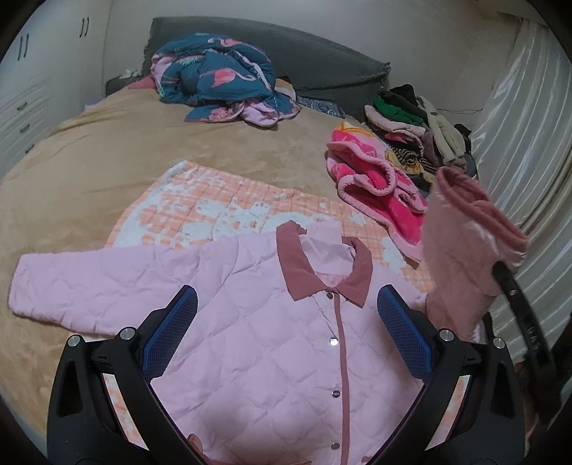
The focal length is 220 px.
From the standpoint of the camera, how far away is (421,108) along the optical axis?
1373mm

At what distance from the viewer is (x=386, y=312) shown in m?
0.10

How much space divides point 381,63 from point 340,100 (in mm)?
601

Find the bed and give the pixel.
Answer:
[89, 171]

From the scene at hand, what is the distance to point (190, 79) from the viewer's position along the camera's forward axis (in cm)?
90.9

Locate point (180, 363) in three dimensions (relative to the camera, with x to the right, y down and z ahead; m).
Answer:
(-0.151, 0.196, 0.247)

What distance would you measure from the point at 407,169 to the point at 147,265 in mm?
1699

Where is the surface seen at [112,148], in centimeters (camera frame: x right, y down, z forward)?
(-64.3, -29.4, 58.8)

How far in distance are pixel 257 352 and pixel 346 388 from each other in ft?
0.54

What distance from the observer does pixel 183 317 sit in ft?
0.30

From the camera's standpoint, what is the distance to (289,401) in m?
0.26

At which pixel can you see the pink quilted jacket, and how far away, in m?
(250, 322), 0.335 m

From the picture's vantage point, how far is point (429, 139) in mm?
1335

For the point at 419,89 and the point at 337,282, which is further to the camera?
the point at 419,89

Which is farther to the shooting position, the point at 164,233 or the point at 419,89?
the point at 419,89

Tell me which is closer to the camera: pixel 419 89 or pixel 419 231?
pixel 419 231

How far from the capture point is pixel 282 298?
1.261 feet

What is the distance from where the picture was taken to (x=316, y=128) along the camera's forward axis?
118.6 cm

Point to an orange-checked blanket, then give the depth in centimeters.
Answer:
[200, 200], 52.7 centimeters

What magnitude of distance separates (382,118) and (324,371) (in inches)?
68.65
